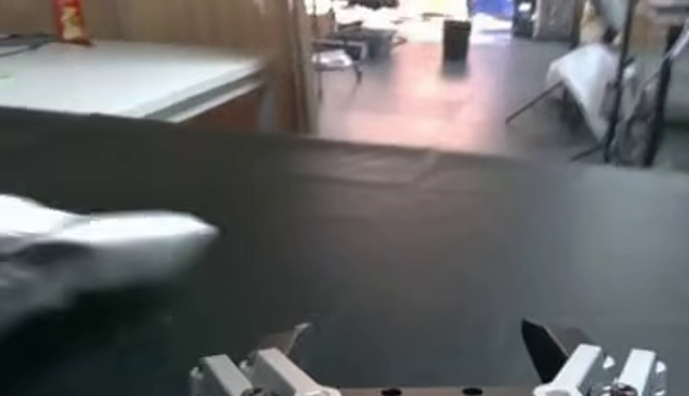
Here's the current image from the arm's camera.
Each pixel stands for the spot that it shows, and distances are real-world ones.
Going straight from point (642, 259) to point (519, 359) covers 162 mm.
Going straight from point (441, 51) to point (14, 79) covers 4867 mm.
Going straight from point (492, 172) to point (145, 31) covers 1306 mm.
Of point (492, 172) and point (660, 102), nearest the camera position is point (492, 172).
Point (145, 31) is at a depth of 1593 mm.
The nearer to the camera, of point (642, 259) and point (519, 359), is point (519, 359).
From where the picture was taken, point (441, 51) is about 5532 mm away.
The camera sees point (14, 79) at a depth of 1101 mm.
